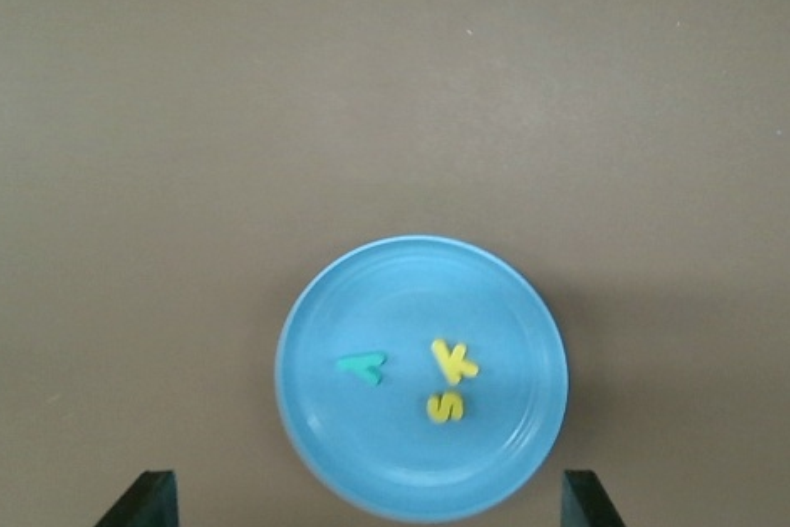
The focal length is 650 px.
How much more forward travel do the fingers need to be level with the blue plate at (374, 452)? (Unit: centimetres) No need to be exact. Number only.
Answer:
29
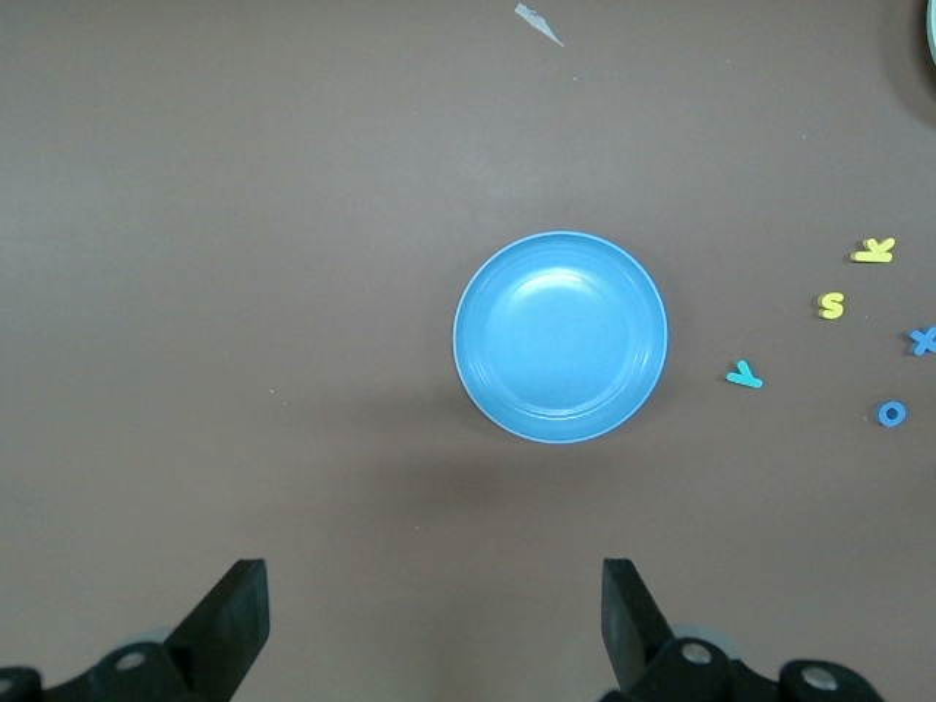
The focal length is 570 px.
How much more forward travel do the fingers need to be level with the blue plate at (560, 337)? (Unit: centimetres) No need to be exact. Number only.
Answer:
38
